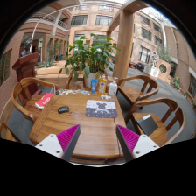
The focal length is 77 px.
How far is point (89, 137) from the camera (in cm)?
40.9
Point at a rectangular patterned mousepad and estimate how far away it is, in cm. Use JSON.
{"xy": [101, 108], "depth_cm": 63.6}
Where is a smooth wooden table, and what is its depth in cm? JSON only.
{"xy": [83, 131], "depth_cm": 43.9}
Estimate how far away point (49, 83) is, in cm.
92.0
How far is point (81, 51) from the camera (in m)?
0.93
